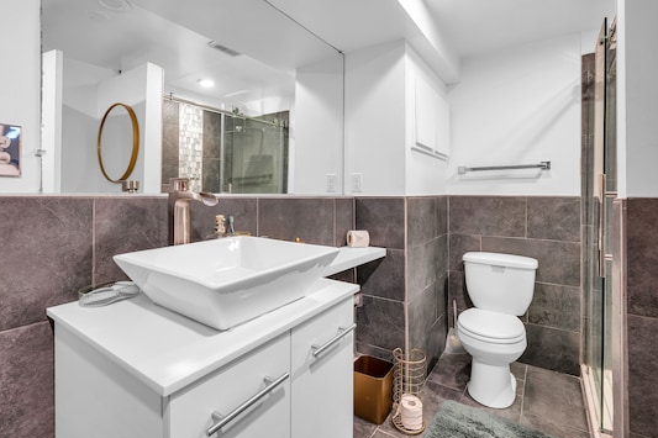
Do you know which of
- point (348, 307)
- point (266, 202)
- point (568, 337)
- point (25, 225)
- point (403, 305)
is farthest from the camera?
point (568, 337)

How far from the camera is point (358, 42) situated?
195cm

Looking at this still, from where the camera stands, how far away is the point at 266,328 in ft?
2.69

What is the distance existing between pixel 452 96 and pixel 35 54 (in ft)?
8.43

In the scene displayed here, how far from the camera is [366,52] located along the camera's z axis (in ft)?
6.62

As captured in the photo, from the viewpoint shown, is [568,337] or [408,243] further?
[568,337]

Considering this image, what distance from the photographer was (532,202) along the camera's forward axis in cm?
232

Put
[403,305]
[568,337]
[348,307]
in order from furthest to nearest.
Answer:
1. [568,337]
2. [403,305]
3. [348,307]

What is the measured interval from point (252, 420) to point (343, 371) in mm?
467

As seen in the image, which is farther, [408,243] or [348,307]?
[408,243]

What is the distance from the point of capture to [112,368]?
71cm

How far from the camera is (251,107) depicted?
1569 millimetres

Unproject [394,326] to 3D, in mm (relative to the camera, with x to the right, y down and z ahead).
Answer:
(376, 615, 1930)

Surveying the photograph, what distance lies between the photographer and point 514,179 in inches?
94.0

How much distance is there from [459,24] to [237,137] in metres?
1.66

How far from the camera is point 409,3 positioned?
5.33 feet

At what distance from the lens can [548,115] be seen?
7.46 feet

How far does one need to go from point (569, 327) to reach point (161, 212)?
2.60m

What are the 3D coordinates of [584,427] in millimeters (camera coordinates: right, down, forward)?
(1316, 1071, 1761)

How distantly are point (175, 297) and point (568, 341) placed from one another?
2.55 metres

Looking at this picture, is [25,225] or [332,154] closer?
[25,225]

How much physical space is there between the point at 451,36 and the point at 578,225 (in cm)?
154

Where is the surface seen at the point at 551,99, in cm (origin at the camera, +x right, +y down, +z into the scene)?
(154, -84, 226)
